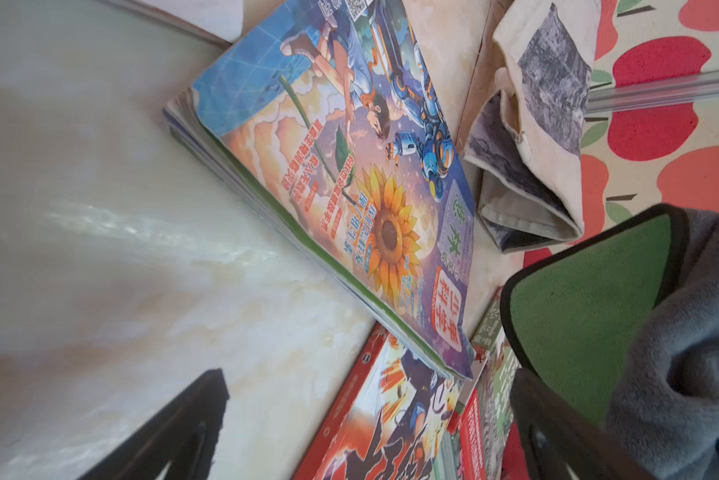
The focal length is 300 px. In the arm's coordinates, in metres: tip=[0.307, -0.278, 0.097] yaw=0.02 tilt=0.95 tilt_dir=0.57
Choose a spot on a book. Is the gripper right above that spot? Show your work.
Book: pixel (310, 116)
Spot straight below the gripper: (250, 322)
Offset right in the image ≈ 0.026 m
Offset up in the image ≈ 0.096 m
Image right, in the arm's axes = (cos(yaw), sin(yaw)) = (cos(0.02), sin(0.02)) = (1.000, 0.020)
Image up, in the arm's axes = (-sin(yaw), cos(yaw)) = (-0.020, 1.000)
Move = offset right * image right + offset up * image up = 0.026 * (1.000, 0.020) + 0.096 * (-0.020, 1.000) = (0.024, 0.097) m
Goal = tip + move = (0.307, -0.278) + (0.024, 0.097) = (0.331, -0.181) m
Distance to move = sqrt(0.024^2 + 0.097^2) = 0.100 m
Lined up (within 0.02 m)? 0.100 >= 0.02, so no
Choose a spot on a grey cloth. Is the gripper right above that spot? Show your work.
Grey cloth: pixel (706, 346)
Spot straight below the gripper: (250, 322)
Offset right in the image ≈ 0.186 m
Offset up in the image ≈ -0.025 m
Image right, in the arm's axes = (cos(yaw), sin(yaw)) = (cos(0.02), sin(0.02)) = (1.000, 0.020)
Image up, in the arm's axes = (-sin(yaw), cos(yaw)) = (-0.020, 1.000)
Move = offset right * image right + offset up * image up = 0.186 * (1.000, 0.020) + (-0.025) * (-0.020, 1.000) = (0.186, -0.021) m
Goal = tip + move = (0.307, -0.278) + (0.186, -0.021) = (0.493, -0.299) m
Distance to move = sqrt(0.186^2 + (-0.021)^2) = 0.187 m
Lined up (within 0.02 m)? 0.187 >= 0.02, so no
